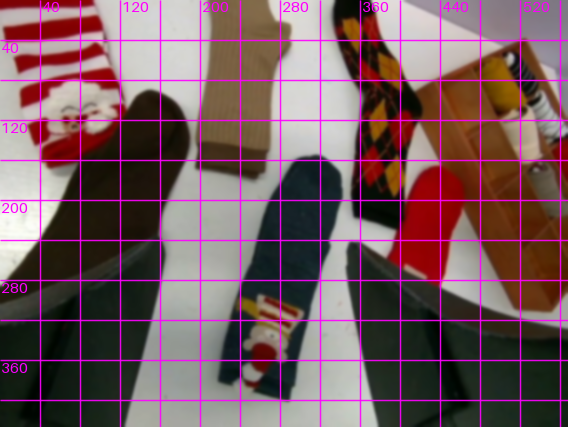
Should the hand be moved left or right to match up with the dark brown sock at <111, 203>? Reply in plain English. Pretty sure it's left.
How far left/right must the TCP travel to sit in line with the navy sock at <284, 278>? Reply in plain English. It comes to 0.8 inches right.
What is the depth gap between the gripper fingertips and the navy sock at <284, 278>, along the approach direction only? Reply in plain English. Roughly 3.9 inches ahead of the tips.
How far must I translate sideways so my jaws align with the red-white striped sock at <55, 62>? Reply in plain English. About 7.2 inches left.
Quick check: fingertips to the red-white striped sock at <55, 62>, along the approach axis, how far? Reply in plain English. Close to 8.4 inches.
